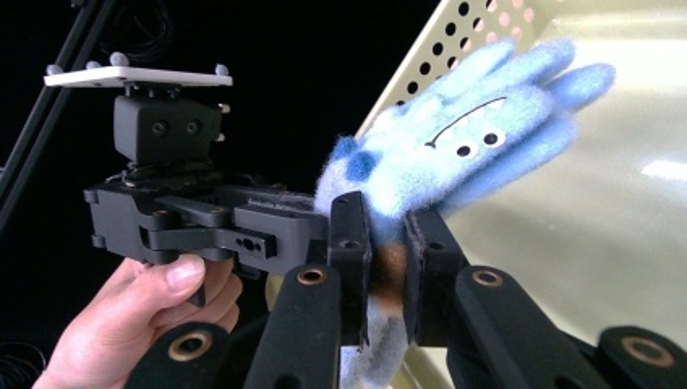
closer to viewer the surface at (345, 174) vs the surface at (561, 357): The surface at (561, 357).
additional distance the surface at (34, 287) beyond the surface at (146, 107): 57 centimetres.
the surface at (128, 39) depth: 66 centimetres.
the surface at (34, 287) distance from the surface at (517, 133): 98 centimetres.
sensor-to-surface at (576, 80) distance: 9 centimetres.
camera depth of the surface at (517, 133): 8 centimetres.
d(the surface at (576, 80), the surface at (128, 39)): 79 centimetres.
